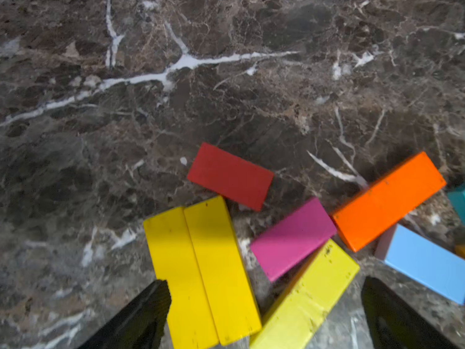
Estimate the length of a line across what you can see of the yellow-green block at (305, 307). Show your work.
Real span ≈ 3.3 cm
Edges: (284, 292), (324, 320)
Apparent span = √((324 - 284)² + (320 - 292)²) = 49 px
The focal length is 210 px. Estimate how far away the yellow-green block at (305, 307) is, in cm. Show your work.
Distance = focal length · real span / apparent span = 210 · 3.3 / 49 = 14.1 cm
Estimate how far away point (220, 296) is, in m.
0.146
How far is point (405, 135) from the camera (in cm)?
18.0
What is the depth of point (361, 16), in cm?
19.9
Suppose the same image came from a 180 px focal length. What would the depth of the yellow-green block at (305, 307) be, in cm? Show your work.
Distance = focal length · real span / apparent span = 180 · 3.3 / 49 = 12.1 cm
